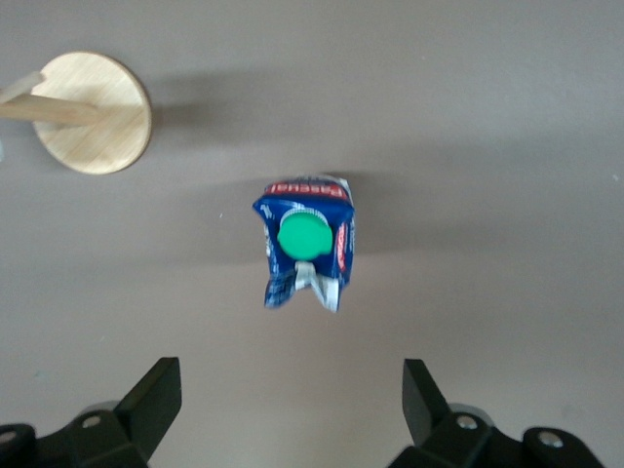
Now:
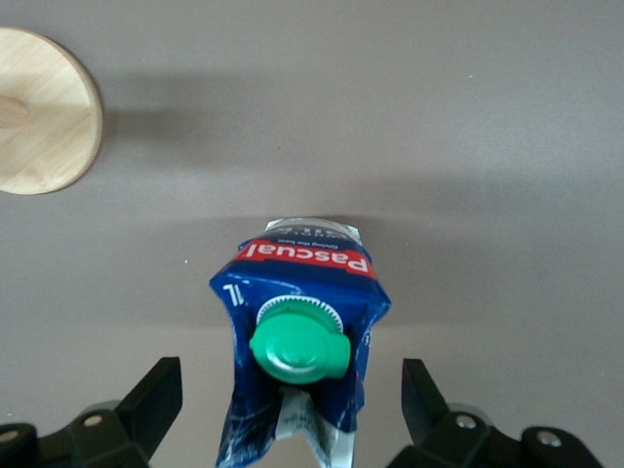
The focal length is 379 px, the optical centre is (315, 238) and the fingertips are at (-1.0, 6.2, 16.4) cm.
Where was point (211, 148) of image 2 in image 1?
[233, 129]
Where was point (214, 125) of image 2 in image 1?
[234, 111]
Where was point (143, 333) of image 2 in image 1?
[194, 271]
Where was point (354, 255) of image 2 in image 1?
[334, 188]
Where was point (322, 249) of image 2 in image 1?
[315, 186]
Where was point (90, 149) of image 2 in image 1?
[145, 136]
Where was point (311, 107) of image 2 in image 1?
[306, 92]
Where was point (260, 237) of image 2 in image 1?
[278, 182]
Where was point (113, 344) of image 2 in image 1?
[172, 281]
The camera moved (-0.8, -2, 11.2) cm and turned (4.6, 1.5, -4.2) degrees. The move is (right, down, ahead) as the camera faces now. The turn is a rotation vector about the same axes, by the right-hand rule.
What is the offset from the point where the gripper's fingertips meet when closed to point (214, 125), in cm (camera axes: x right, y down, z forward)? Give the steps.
Match in image 1: (234, 111)
Lens distortion: small
Without the rotation = (234, 111) rotated by (-4.6, -1.5, 4.2) degrees = (234, 138)
Disparity in x = 234 − 214 = 20 px
Pixels from centre = 234 − 315 = -81 px
Depth = (focal length × move right − pixels from centre × move ahead) ÷ disparity = (379 × (-0.8) − (-81) × 11.2) ÷ 20 = (-303.2 − (-907.2)) ÷ 20 = 604 ÷ 20 = 30.2 cm
Right of the camera = (x − centre x) × depth ÷ focal length = (214 − 315) × 30.2 ÷ 379 = -8.0 cm
Down from the camera = (y − centre y) × depth ÷ focal length = (125 − 238) × 30.2 ÷ 379 = -9.0 cm
Offset = (right, down, depth) − fingertips = (-8.0, -9.0, 30.2) − (-1.0, 6.2, 16.4) = (-7.0, -15.2, 13.8) cm
If I closed now, would that point be between the fingertips? no
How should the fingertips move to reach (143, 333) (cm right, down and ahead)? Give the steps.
Match in image 1: (194, 271)
Lens distortion: small
Without the rotation = (194, 271) rotated by (-4.6, -1.5, 4.2) degrees = (179, 293)
Disparity in y = 293 − 333 = -40 px
Pixels from centre = 293 − 238 = 55 px
Depth = (focal length × move down − pixels from centre × move ahead) ÷ disparity = (379 × (-2) − 55 × 11.2) ÷ (-40) = (-758 − 616) ÷ (-40) = -1374 ÷ (-40) = 34.4 cm
Right of the camera ≈ -15.7 cm
Down from the camera ≈ 8.8 cm
Offset = (right, down, depth) − fingertips = (-15.7, 8.8, 34.4) − (-1.0, 6.2, 16.4) = (-14.7, 2.6, 18.0) cm
If I closed now, would that point be between the fingertips? no
